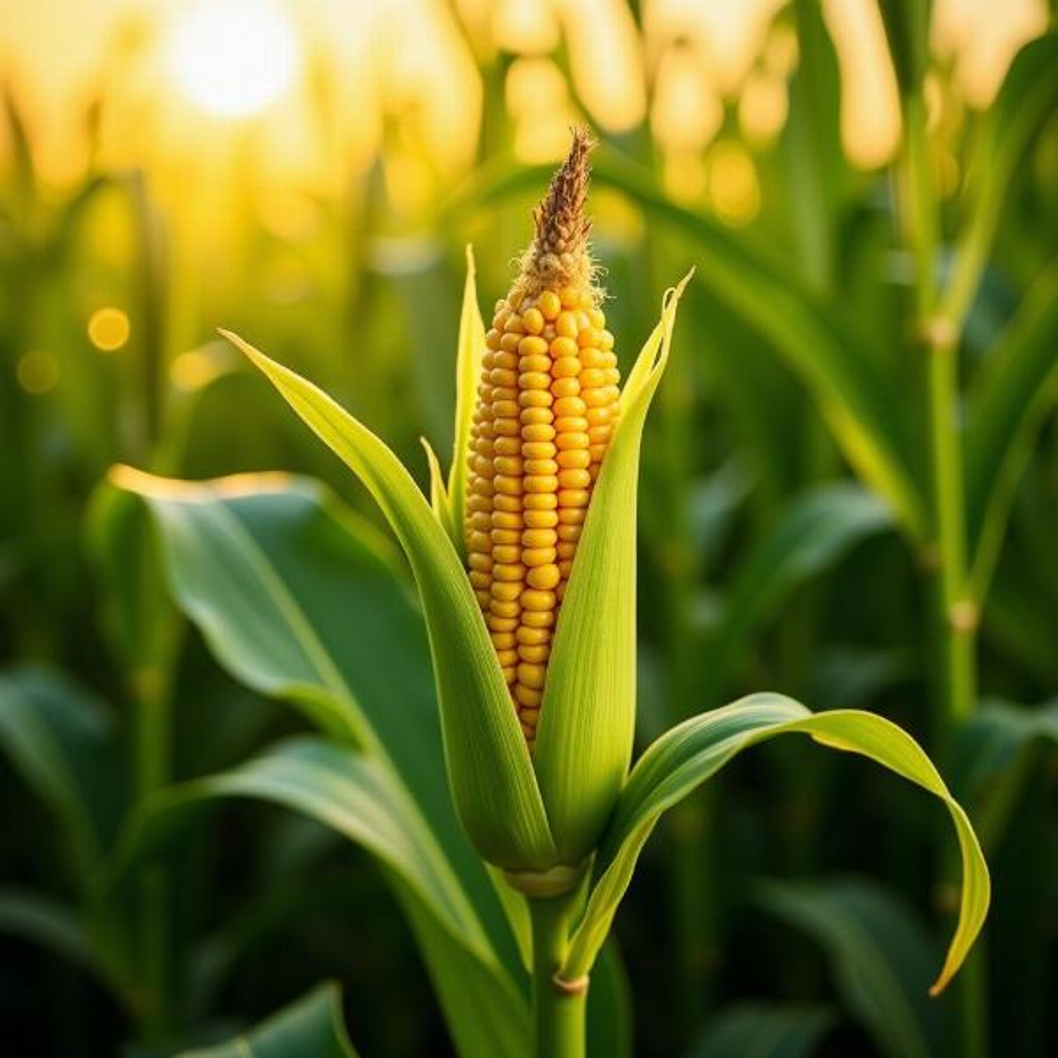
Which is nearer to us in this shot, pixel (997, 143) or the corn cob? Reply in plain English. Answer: The corn cob, it seems.
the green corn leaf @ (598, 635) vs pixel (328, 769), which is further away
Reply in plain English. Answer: Pixel (328, 769), I'd say.
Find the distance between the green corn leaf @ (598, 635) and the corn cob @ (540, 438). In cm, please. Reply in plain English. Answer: It comes to 6.6 centimetres.
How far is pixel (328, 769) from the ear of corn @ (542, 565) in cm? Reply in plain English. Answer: ~29.5 centimetres
